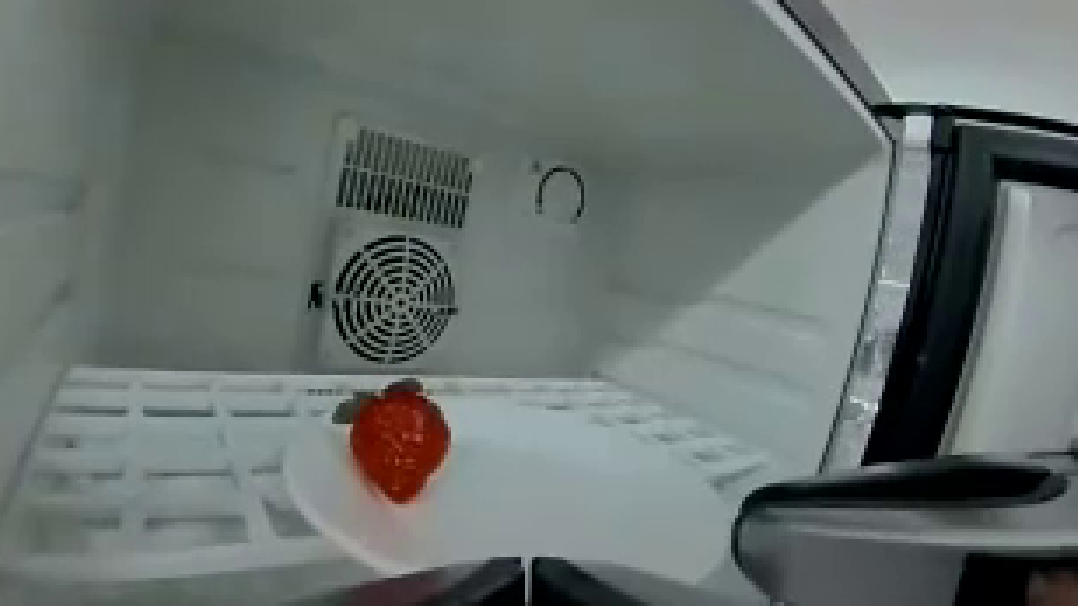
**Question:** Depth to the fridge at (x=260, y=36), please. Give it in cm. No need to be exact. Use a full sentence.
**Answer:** The camera is separated from the fridge at (x=260, y=36) by 24 centimeters.

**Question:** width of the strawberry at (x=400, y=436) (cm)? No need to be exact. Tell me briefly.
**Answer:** The strawberry at (x=400, y=436) is roughly 3 centimeters across.

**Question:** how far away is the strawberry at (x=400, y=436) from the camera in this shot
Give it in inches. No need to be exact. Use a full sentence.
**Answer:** The distance from the camera to the strawberry at (x=400, y=436) is 6 inches.

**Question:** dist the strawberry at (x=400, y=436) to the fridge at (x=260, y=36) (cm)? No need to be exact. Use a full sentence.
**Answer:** The segment joining the strawberry at (x=400, y=436) and the fridge at (x=260, y=36) has a length of 22 centimeters.

